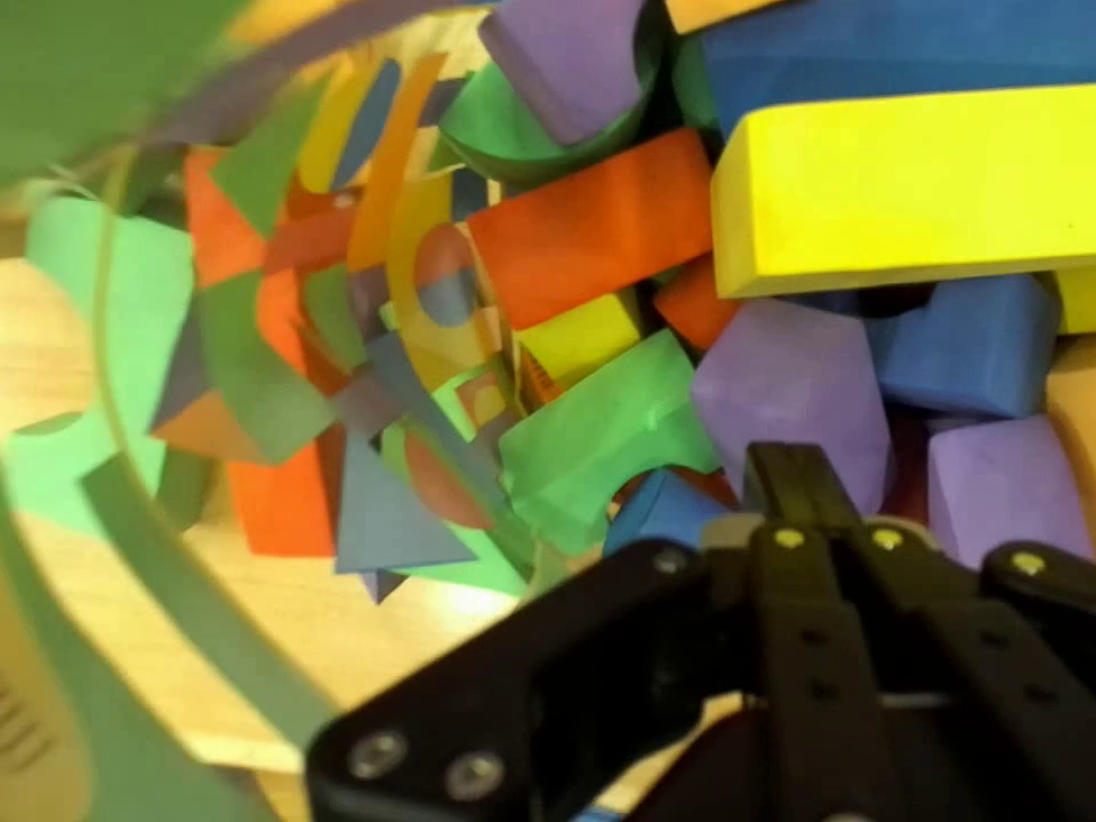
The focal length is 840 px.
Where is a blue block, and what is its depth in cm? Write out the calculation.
Pixel: (961, 352)
Edges: (870, 345), (1053, 345)
Size in the image = 1053 - 870 = 183 px
Actual size ~ 5.2 cm
Distance = focal length * actual size / size in the image = 840 * 5.2 / 183 = 23.9 cm
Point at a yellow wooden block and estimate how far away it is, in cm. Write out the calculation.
Pixel: (931, 186)
Edges: (1035, 88), (1050, 268)
Size in the image = sqrt((1050 - 1035)**2 + (268 - 88)**2) = 181 px
Actual size ~ 3.9 cm
Distance = focal length * actual size / size in the image = 840 * 3.9 / 181 = 18.1 cm
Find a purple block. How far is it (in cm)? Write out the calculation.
Pixel: (783, 386)
Edges: (691, 388), (884, 416)
Size in the image = sqrt((884 - 691)**2 + (416 - 388)**2) = 195 px
Actual size ~ 5.4 cm
Distance = focal length * actual size / size in the image = 840 * 5.4 / 195 = 23.3 cm
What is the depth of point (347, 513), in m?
0.209
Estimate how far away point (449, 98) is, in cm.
22.9
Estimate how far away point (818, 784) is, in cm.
7.2
